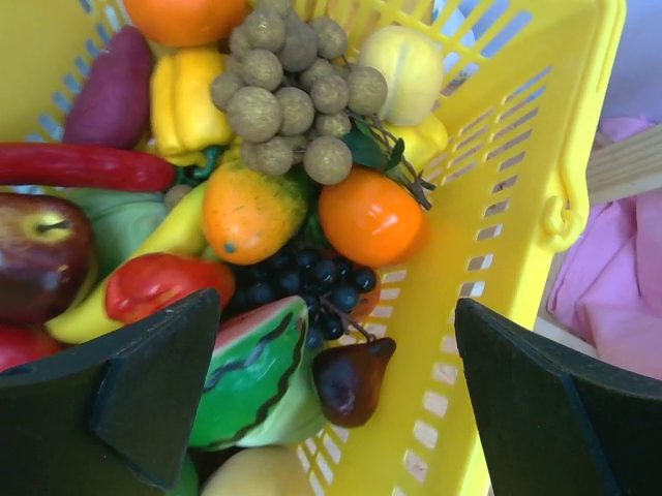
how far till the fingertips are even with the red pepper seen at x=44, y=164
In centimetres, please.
around 11 centimetres
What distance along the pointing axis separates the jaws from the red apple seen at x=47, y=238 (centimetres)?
around 6 centimetres
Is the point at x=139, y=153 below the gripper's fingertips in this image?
no
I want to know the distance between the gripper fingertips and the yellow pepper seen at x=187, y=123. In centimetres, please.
around 18 centimetres
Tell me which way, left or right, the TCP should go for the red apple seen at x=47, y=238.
left
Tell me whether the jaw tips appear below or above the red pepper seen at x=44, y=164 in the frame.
below
